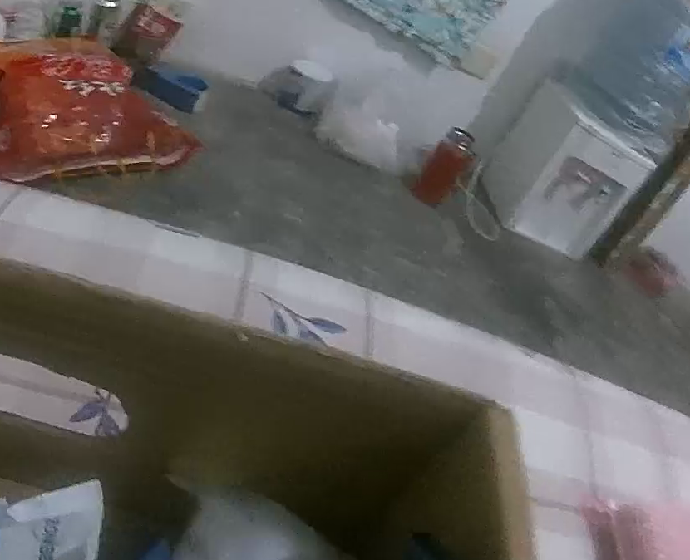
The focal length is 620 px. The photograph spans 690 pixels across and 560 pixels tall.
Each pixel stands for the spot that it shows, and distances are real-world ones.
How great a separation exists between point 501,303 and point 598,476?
933mm

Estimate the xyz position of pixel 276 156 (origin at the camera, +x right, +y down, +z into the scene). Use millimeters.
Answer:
(-139, -261, 1291)

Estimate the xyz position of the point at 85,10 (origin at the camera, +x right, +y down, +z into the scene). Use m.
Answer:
(-0.568, -0.646, 1.253)

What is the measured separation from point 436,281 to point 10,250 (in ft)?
3.193

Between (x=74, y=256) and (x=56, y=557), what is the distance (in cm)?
19.0

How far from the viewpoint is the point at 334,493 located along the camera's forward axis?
0.202 meters

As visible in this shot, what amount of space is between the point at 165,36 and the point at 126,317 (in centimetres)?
137.2

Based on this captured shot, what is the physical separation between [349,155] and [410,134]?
189 mm

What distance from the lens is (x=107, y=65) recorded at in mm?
1046

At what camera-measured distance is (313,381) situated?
178 millimetres

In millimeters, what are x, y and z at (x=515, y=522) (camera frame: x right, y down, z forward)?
(45, 60, 146)

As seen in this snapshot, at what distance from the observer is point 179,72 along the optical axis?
1.351 metres

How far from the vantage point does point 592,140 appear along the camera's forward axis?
1.335 m

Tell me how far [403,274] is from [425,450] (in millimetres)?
991

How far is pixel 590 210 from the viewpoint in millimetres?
1472

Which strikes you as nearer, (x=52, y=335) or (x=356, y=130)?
(x=52, y=335)

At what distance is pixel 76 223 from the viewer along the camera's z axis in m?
0.329

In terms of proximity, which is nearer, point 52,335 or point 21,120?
point 52,335

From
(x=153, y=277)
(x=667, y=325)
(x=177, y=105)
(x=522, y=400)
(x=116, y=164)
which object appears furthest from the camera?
(x=667, y=325)

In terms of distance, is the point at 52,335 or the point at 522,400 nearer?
the point at 52,335

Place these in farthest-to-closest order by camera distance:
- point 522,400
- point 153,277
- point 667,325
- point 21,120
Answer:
point 667,325
point 21,120
point 522,400
point 153,277

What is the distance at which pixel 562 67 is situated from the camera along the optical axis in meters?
1.445

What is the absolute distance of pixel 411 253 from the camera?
1237mm
